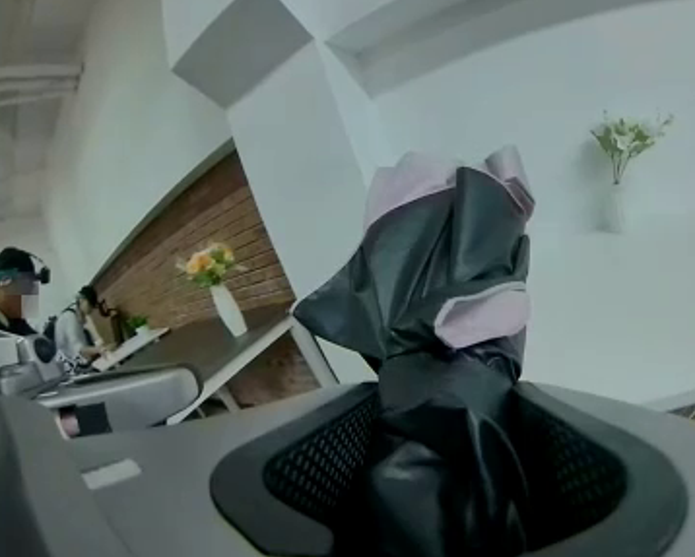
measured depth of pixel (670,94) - 33.4 cm
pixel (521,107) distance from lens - 57.0 cm
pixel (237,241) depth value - 139.0 cm
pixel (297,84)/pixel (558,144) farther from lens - pixel (297,84)
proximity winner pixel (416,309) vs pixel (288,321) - pixel (416,309)
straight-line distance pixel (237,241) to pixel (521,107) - 126.6 cm
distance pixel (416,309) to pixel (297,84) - 79.5 cm
